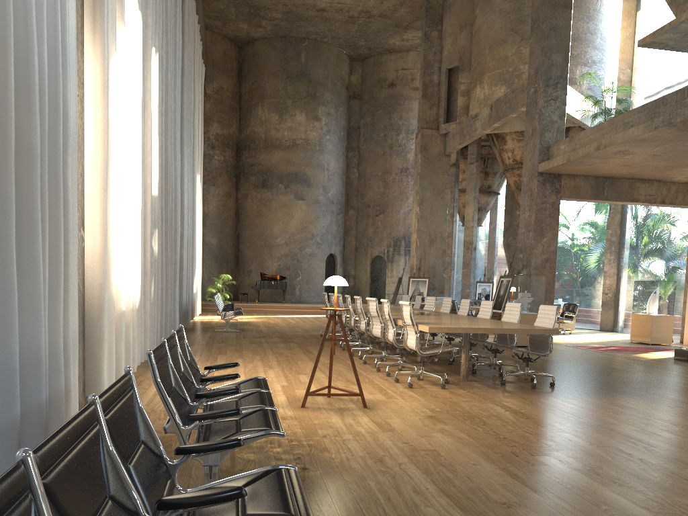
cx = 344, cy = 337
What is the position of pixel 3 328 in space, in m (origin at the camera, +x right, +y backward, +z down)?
(-1.78, -3.08, -0.05)

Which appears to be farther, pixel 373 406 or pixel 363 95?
pixel 363 95

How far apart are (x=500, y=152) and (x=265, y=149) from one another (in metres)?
11.4

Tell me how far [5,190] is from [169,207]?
7.93m

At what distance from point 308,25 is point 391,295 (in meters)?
11.7

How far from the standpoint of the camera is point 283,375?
770 cm

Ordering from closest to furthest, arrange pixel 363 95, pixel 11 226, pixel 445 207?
pixel 11 226, pixel 445 207, pixel 363 95

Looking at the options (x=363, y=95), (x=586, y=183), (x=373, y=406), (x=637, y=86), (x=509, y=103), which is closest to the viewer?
(x=373, y=406)

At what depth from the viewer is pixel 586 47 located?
16.0 metres

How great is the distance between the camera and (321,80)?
83.4 ft

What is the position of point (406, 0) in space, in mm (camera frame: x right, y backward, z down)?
(2254, -21412, -12239)

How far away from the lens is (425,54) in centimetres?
1957

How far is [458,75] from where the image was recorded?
20809 mm

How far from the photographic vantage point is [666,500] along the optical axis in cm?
346

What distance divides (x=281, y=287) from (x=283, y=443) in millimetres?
20294

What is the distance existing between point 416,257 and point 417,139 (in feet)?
13.2

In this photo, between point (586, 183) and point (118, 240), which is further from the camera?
point (586, 183)

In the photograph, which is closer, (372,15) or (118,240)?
(118,240)

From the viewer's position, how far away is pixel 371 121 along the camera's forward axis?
88.5 ft

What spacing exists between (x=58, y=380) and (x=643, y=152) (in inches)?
434

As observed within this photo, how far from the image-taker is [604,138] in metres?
11.2

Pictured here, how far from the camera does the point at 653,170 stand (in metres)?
12.7

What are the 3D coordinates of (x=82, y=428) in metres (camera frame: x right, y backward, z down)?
(-0.70, -1.58, 0.24)
